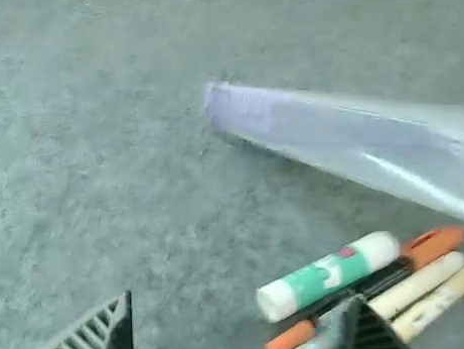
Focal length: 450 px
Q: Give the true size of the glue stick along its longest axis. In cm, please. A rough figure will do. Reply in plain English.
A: The actual length of the glue stick is close to 9 cm.
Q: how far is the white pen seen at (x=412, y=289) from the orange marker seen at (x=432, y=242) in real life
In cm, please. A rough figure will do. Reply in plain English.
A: A string stretched from the orange marker to the white pen seen at (x=412, y=289) would measure 4 cm.
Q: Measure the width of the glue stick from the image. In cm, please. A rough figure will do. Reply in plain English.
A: The estimated width of the glue stick is 2 cm.
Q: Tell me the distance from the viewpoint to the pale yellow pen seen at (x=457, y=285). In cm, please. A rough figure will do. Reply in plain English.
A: Along the camera's viewing axis, the pale yellow pen seen at (x=457, y=285) is 25 cm out.
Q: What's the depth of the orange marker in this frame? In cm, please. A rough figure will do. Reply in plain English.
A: The image puts the orange marker at a depth of 26 cm.
